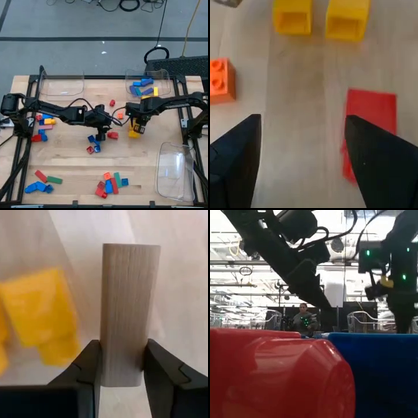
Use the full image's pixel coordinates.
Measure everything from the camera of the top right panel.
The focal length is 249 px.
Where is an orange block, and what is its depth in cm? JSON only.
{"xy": [212, 80], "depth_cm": 19.3}
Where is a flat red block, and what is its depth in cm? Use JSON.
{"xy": [375, 107], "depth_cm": 15.8}
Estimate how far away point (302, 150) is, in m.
0.184
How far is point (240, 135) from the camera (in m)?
0.083
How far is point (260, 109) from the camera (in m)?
0.201
